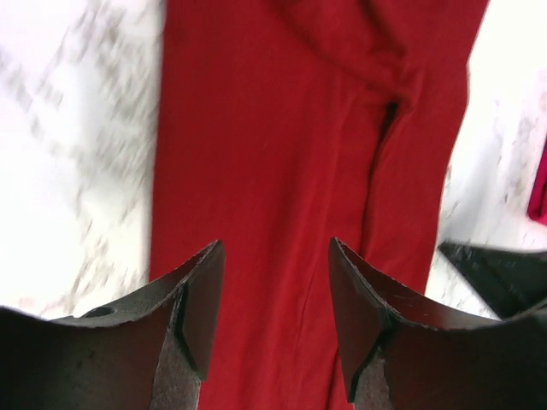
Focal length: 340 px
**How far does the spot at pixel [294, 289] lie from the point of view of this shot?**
9.5 inches

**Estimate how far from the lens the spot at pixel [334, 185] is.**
9.4 inches

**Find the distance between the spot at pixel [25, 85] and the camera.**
5.7 inches

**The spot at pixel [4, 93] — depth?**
5.5 inches

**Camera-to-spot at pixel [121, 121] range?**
6.5 inches

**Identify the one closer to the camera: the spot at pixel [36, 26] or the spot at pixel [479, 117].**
The spot at pixel [36, 26]

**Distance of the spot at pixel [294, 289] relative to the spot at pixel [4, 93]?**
7.7 inches

